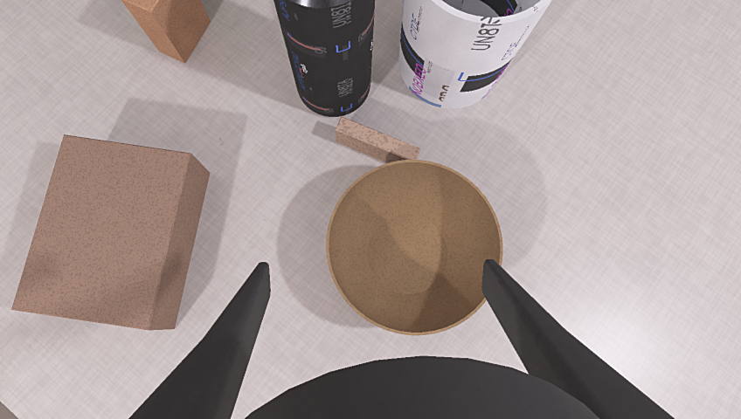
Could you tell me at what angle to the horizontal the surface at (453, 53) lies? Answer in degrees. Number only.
88
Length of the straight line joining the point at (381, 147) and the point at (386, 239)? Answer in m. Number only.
0.06
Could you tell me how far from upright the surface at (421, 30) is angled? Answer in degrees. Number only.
2
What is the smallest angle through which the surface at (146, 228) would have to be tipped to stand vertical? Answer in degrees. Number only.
90
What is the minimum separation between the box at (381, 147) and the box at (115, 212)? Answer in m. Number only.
0.09
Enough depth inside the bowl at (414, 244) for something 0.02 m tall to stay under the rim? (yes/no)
Yes
